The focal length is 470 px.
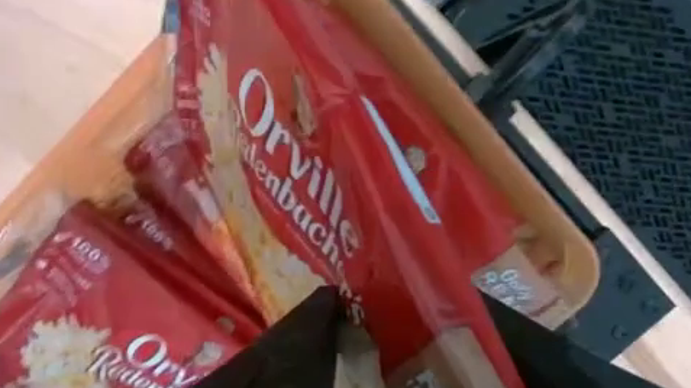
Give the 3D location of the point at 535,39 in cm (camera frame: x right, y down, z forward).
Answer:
(7.9, -6.4, 19.9)

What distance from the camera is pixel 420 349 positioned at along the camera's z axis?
7.7 centimetres

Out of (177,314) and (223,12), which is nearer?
(223,12)

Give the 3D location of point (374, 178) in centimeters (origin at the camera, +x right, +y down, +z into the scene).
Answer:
(0.5, -0.3, 8.3)

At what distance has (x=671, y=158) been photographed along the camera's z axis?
53.5 centimetres

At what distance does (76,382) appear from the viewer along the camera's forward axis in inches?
7.58

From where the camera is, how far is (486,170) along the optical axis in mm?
181

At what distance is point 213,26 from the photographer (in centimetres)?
13.5

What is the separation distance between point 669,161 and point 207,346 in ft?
1.835

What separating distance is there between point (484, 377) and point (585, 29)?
1.756 ft

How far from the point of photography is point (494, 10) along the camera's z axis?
1.637 ft

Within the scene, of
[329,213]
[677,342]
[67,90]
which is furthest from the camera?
[677,342]

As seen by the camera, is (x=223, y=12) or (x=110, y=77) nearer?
(x=223, y=12)

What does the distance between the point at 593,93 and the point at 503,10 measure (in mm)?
134

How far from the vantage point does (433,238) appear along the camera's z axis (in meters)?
0.077

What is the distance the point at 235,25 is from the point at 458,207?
0.105 meters

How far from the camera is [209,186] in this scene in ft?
0.594

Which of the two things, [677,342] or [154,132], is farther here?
[677,342]

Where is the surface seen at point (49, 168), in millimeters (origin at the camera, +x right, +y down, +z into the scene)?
(-108, -9, 171)

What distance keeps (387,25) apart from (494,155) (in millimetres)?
61

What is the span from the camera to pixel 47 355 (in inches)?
7.49

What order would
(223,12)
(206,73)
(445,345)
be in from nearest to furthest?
1. (445,345)
2. (223,12)
3. (206,73)

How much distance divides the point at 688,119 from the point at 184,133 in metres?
0.571
